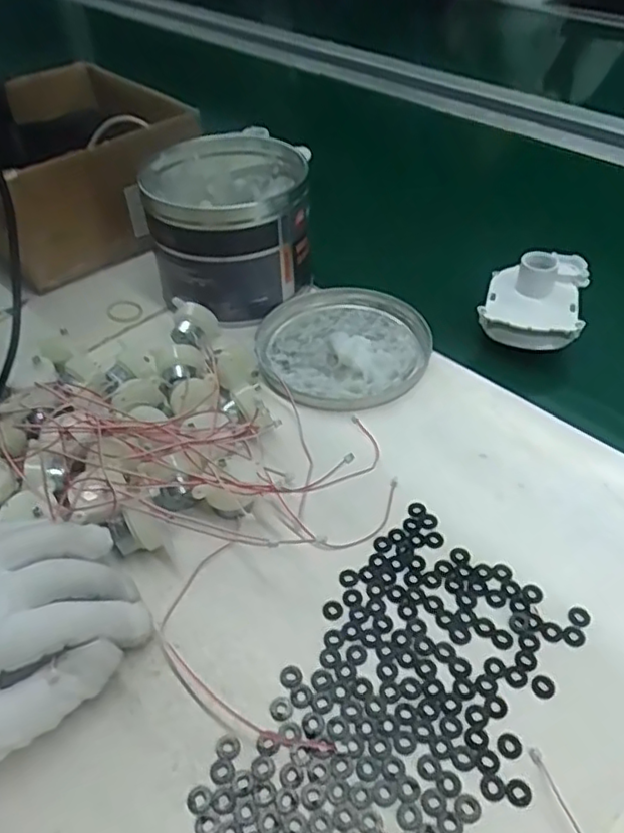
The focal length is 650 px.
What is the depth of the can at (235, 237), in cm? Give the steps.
Edge pixels: (223, 133), (225, 324)
True size ≈ 15.6 cm
Size in pixels = √((225 - 223)² + (324 - 133)²) = 191 px
Distance = focal length × true size / size in pixels = 650 × 15.6 / 191 = 53.1 cm
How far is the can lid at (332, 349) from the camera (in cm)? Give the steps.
Edge pixels: (254, 349), (433, 349)
True size ≈ 13.6 cm
Size in pixels = 433 - 254 = 179 px
Distance = focal length × true size / size in pixels = 650 × 13.6 / 179 = 49.4 cm
